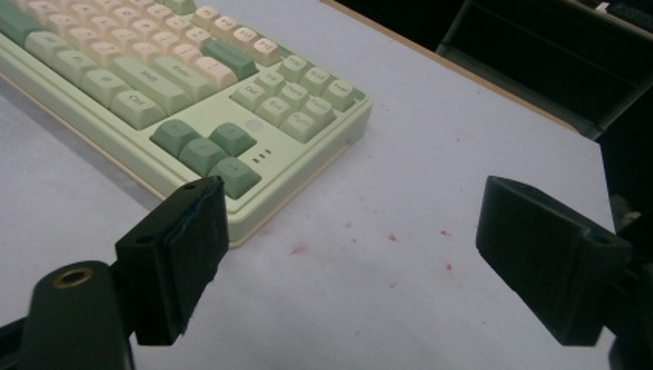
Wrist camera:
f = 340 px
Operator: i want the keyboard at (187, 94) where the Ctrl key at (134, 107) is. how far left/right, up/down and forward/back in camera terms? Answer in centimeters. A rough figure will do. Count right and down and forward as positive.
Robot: (-2, +1, -2)
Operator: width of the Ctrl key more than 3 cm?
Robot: Nope.
